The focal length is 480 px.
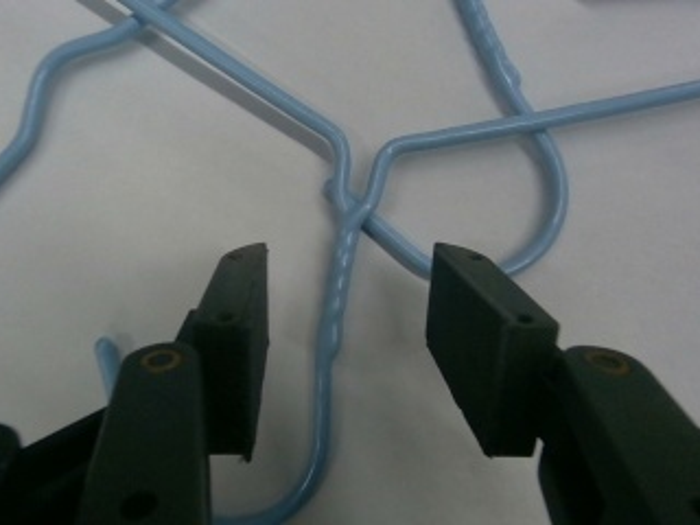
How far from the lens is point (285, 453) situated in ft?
0.377

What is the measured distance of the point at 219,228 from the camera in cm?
12.1

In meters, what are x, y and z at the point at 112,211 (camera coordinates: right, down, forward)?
(-0.062, -0.013, 0.119)

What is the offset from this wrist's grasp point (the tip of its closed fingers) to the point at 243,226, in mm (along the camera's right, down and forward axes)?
(-26, -16, 9)

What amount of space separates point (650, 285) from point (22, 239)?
16.2cm

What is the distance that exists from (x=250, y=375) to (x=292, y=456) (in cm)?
5.1

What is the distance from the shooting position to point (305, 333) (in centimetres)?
11.9

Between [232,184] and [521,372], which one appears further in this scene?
[232,184]

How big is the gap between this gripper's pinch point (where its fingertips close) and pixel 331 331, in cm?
1.2

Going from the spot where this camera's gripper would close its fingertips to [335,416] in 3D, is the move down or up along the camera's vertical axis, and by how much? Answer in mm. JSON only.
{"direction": "down", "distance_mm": 32}

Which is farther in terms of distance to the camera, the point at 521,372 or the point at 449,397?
the point at 449,397

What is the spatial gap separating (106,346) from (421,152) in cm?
9.5

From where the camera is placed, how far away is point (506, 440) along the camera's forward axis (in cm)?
7.7

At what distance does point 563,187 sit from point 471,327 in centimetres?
6.5

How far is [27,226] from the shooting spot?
0.381 feet

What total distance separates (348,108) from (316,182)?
0.023 m

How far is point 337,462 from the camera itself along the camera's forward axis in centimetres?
11.6

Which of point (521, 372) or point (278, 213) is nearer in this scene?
point (521, 372)

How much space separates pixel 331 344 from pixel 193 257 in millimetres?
42

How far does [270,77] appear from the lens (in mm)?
127

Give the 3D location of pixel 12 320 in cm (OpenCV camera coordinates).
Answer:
(-8.6, 1.5, 11.3)

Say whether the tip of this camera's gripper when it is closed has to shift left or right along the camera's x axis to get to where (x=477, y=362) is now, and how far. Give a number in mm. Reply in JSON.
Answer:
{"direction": "right", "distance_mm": 23}

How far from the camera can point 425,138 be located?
0.126 m

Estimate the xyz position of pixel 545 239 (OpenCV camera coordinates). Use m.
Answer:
(0.049, -0.006, 0.126)

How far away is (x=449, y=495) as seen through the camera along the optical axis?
0.384 feet
